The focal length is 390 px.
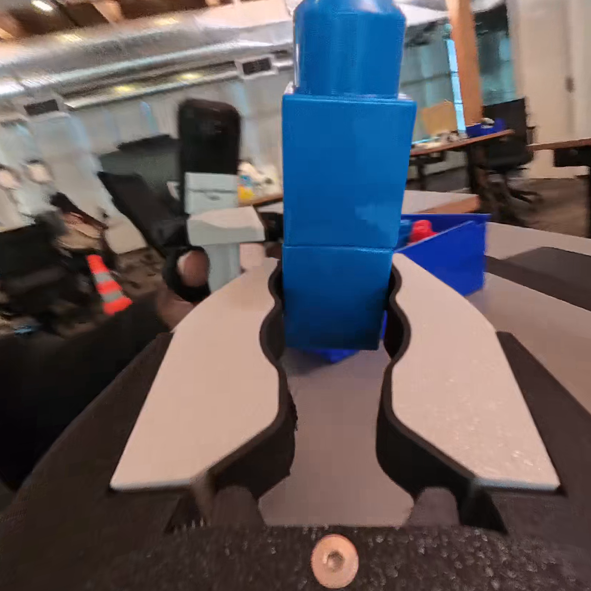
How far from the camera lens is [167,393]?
81mm

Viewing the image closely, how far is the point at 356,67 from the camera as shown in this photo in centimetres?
8.3

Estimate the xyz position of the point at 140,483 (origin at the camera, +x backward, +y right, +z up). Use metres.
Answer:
(-0.066, -0.024, -0.030)

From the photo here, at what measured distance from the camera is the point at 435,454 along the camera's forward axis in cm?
6.5

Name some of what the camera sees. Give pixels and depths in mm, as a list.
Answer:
- dark mat strip [572, 290]: 450 mm

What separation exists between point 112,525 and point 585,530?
0.224 ft

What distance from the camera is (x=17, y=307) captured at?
10.642 feet

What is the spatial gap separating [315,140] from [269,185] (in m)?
3.227

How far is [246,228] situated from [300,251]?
6.7cm

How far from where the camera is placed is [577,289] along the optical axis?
451 millimetres

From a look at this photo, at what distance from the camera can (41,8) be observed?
14.135 feet

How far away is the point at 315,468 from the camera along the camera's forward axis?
0.304 metres

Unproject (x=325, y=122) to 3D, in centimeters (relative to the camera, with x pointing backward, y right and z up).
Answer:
(-8.8, 0.8, 4.0)

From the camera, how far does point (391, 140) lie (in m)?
0.089
